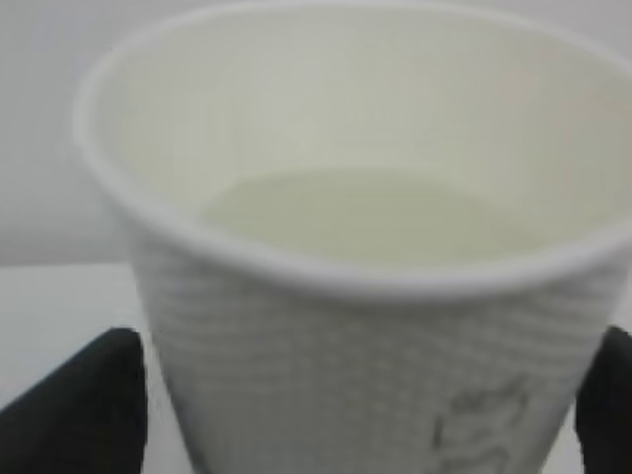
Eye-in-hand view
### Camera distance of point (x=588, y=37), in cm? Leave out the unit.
24.1

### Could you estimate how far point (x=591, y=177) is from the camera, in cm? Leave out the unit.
11.3

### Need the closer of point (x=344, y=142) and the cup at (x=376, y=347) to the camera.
cup at (x=376, y=347)

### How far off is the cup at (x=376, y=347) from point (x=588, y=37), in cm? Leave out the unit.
20.5

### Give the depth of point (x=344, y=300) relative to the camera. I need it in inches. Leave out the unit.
2.8

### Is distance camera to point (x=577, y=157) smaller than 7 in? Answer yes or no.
Yes

